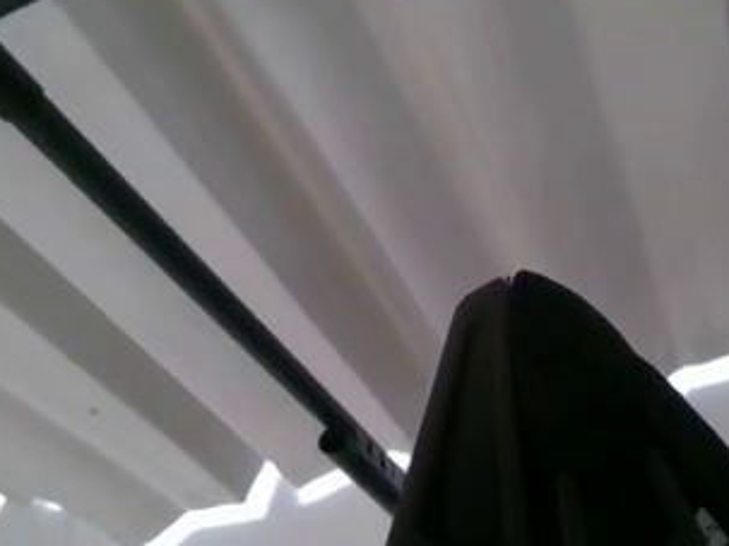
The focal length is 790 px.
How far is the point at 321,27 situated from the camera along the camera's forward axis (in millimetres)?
830

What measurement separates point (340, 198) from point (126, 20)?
1.073 ft

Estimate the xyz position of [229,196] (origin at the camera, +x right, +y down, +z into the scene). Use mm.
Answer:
(-157, -89, 960)

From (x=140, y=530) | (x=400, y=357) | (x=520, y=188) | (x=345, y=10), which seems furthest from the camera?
(x=140, y=530)

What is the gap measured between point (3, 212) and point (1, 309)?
181 millimetres

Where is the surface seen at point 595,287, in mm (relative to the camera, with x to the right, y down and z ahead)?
(335, 22, 1110)

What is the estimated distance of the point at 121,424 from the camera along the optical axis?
4.325ft

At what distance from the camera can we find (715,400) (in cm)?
122.3

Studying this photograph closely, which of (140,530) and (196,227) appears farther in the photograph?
(140,530)

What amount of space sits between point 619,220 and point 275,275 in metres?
0.466

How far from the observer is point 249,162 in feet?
3.095

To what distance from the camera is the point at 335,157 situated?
0.964 metres

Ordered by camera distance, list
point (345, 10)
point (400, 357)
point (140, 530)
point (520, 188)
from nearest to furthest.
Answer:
point (345, 10) < point (520, 188) < point (400, 357) < point (140, 530)

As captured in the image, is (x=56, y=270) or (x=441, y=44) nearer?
(x=441, y=44)

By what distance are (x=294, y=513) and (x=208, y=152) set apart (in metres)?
0.783

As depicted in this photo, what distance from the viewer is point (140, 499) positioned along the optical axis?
145.5cm

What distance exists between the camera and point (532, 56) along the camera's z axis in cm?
85.1

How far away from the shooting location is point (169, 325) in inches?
44.98

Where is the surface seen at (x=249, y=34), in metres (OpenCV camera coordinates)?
(-0.116, -0.243, 0.837)

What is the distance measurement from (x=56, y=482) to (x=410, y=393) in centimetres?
63.3

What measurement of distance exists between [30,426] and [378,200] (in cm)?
71.8

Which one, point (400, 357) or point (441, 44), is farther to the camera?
point (400, 357)

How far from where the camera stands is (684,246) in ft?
3.500
